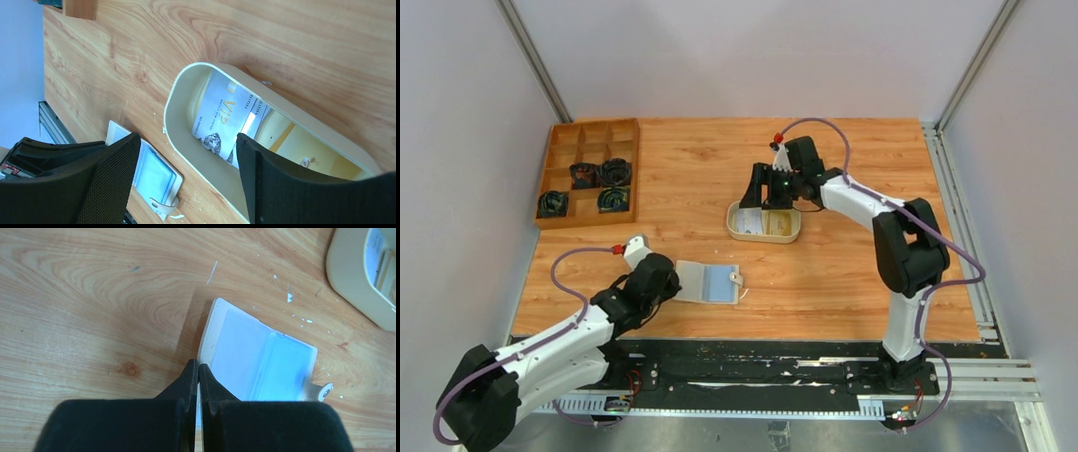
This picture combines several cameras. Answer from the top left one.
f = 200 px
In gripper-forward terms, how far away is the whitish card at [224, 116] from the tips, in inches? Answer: 2 inches
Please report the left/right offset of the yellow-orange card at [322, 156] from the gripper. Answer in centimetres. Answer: right by 11 centimetres
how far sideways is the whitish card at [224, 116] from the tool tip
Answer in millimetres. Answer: right by 35 millimetres
